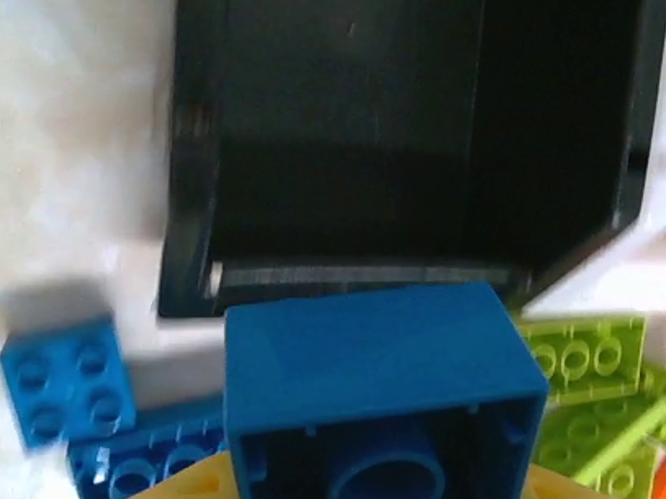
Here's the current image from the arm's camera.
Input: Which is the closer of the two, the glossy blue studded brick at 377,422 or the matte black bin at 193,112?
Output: The glossy blue studded brick is closest.
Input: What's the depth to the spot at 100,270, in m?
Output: Close to 0.205 metres.
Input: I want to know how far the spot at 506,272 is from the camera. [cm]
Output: It's roughly 19.8 centimetres from the lens.
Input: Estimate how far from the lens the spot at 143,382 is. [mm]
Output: Somewhere near 215 millimetres.
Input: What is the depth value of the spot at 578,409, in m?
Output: Somewhere near 0.264 metres.
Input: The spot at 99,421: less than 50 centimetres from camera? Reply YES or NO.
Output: YES
